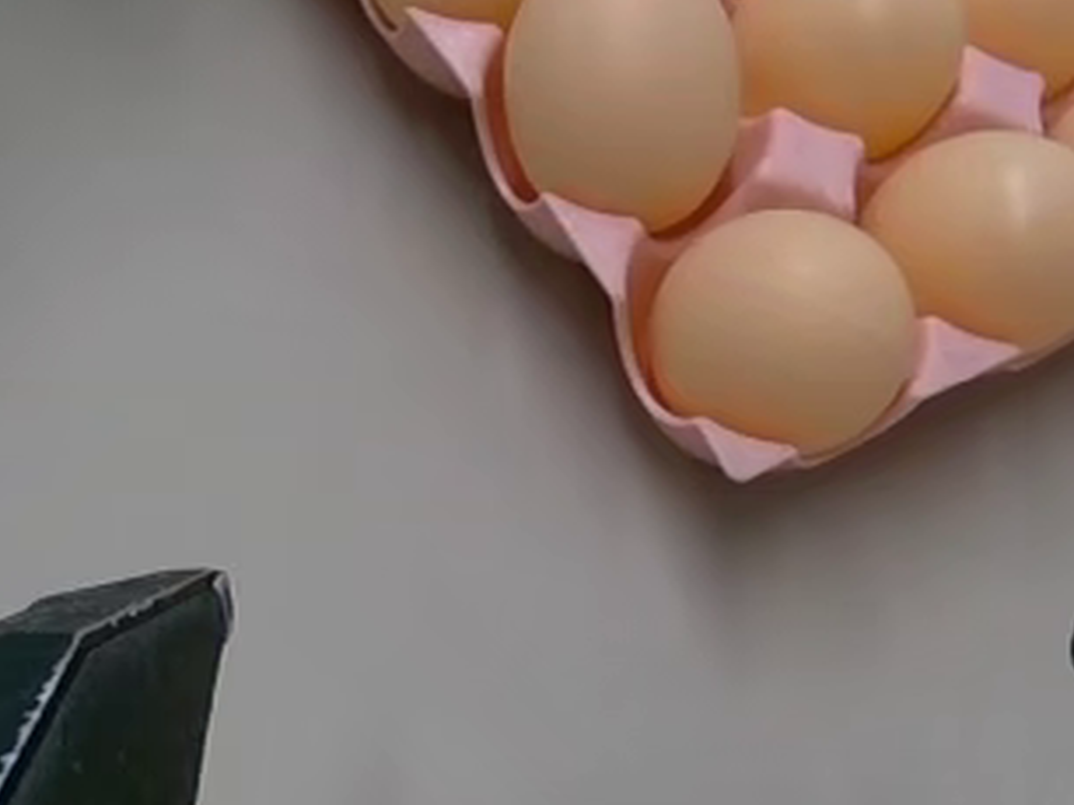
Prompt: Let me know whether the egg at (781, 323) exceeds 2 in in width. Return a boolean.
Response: false

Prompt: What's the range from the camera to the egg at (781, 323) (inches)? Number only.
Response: 8.1

